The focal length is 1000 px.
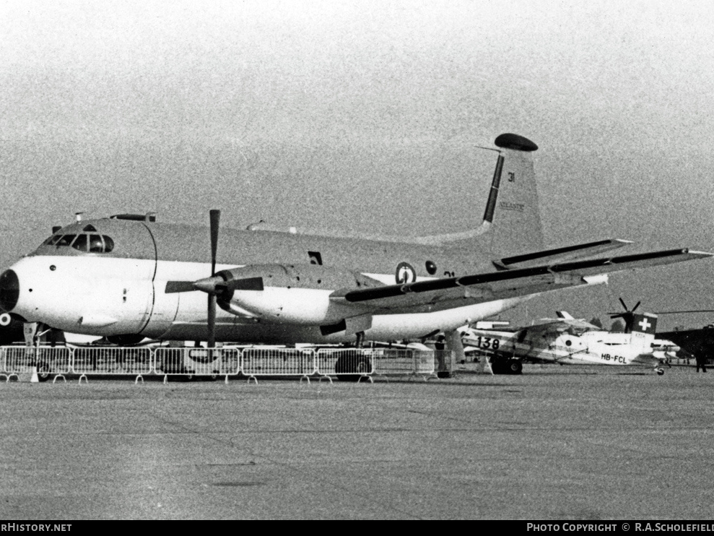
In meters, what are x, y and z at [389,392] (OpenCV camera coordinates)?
(0.66, 2.53, 20.30)

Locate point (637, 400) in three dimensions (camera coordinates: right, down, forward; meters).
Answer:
(5.16, 2.43, 18.35)

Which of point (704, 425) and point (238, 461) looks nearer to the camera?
point (238, 461)

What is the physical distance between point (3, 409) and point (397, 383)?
503 inches

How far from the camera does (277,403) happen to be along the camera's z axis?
16.4 metres

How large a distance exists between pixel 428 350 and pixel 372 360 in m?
2.03

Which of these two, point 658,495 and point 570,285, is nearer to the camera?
point 658,495

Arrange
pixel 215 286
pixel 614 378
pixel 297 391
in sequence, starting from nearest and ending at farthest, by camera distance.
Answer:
pixel 297 391 < pixel 215 286 < pixel 614 378

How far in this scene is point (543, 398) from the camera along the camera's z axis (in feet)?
61.0

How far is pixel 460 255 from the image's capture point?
112ft

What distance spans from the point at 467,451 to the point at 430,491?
2.58 meters

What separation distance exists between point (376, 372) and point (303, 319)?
2528mm

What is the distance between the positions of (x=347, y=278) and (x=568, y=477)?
20.9 metres

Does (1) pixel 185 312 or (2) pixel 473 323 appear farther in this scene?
(2) pixel 473 323

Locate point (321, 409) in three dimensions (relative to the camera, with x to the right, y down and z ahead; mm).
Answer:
(-537, 2155, 15171)

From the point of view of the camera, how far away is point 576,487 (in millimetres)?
7526

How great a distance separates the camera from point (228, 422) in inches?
502

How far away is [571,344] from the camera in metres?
41.1

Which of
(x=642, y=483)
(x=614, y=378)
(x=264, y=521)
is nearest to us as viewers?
(x=264, y=521)

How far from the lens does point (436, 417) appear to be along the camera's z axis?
13721mm

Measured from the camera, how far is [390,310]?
30.5m

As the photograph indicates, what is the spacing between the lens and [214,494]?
7.08 m

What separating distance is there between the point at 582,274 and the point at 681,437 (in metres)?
16.5
